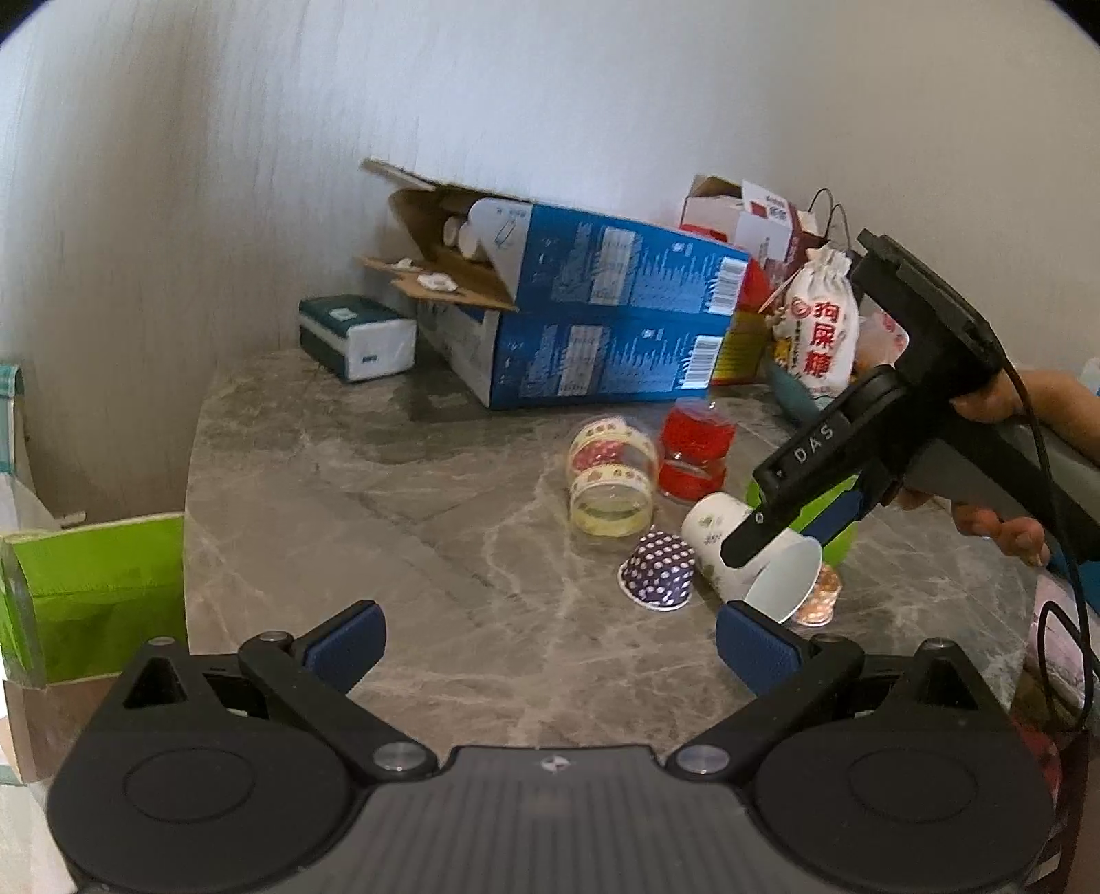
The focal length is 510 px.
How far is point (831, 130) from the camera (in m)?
0.808
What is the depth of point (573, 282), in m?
0.448
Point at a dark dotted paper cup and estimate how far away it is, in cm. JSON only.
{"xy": [654, 575], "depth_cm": 30.2}
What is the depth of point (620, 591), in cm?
31.8
